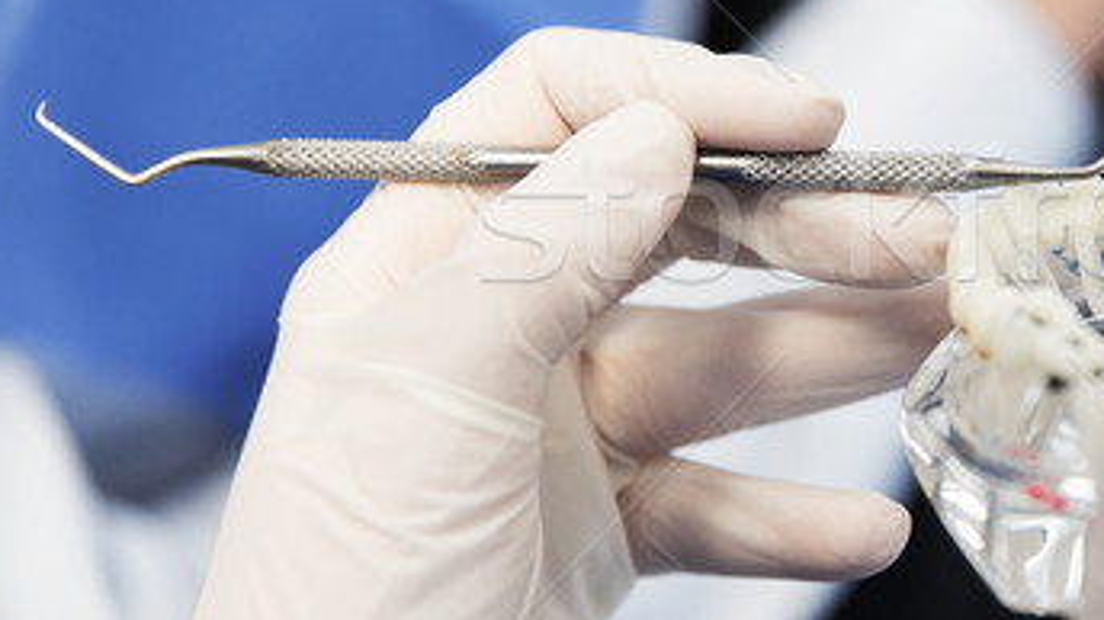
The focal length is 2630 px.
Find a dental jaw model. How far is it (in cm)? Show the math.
Pixel: (1022, 383)
Endpoints: (999, 599), (1047, 187)
Size in the image = √((1047 − 999)² + (599 − 187)²) = 415 px
Real size ≈ 5.9 cm
Depth = focal length × real size / size in the image = 2630 × 5.9 / 415 = 37.4 cm
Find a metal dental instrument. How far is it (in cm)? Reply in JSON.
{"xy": [518, 162], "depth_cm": 37.1}
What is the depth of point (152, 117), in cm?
43.7
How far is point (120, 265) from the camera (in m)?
0.448
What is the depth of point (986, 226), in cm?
37.5
